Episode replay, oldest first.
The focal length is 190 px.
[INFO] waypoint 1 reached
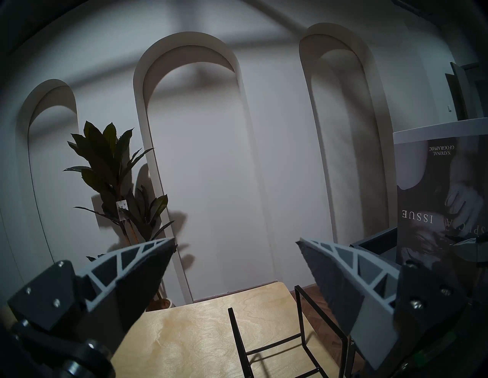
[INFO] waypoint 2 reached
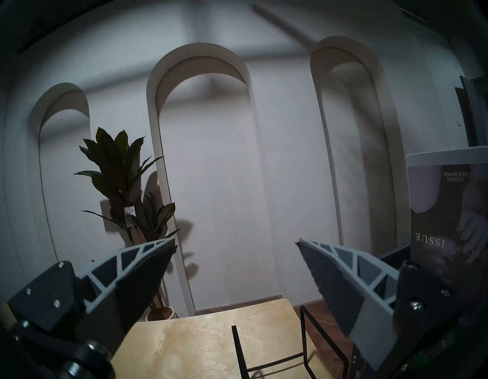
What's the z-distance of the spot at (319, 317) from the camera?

1.2 meters

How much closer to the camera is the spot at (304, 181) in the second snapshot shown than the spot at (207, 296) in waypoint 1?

0.2 meters

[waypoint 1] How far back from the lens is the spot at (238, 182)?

1.6 meters

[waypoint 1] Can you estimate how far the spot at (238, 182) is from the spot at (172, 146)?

0.6 meters

